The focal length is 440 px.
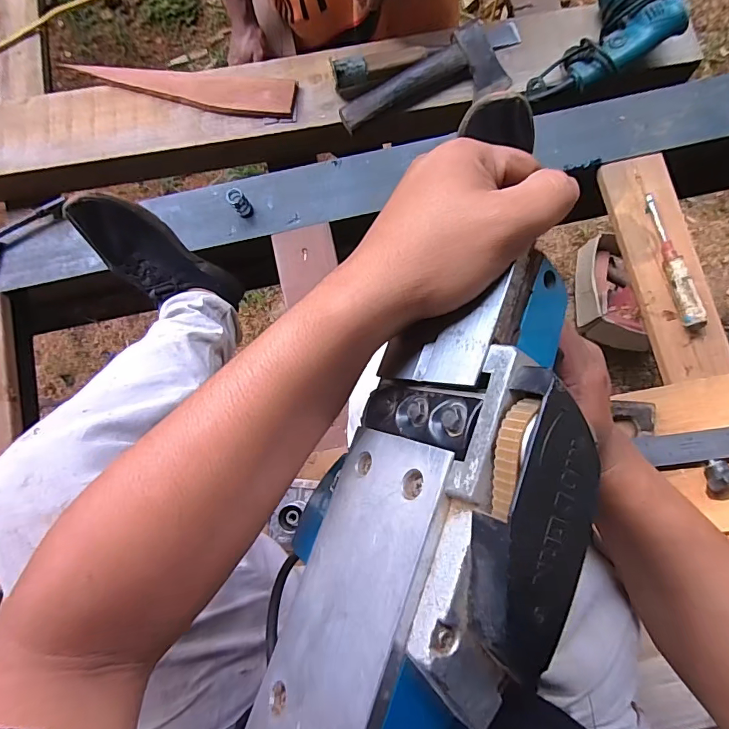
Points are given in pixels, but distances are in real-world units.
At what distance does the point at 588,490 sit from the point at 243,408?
152 millimetres

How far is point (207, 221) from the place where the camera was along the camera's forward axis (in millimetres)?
676

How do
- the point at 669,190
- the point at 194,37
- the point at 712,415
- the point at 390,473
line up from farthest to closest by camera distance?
the point at 194,37 > the point at 669,190 > the point at 712,415 > the point at 390,473

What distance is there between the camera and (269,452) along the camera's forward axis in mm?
208

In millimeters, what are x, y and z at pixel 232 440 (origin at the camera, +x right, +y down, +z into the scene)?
(-59, 34, 198)

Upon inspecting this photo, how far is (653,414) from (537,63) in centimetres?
59.2

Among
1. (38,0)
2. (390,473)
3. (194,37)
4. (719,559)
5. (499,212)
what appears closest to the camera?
(499,212)

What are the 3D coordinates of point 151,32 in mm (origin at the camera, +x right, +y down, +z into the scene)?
(-919, -1432, 1895)

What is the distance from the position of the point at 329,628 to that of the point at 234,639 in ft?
0.632

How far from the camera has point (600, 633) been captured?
0.315 metres

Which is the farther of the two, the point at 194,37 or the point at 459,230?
the point at 194,37

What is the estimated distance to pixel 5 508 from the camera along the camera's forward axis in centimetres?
29.7

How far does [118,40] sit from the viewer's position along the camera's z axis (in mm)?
1891

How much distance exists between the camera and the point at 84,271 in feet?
2.246

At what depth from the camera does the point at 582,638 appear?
12.13 inches

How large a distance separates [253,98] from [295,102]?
0.253 feet

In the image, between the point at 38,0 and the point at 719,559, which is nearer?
the point at 719,559

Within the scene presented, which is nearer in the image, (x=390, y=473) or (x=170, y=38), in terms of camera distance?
(x=390, y=473)

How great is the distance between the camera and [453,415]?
195 millimetres

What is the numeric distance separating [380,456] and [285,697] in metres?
0.118

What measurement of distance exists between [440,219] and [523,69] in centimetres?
72.8

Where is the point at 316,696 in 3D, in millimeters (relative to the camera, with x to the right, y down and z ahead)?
(-21, 143, 189)

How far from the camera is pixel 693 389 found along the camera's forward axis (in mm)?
587
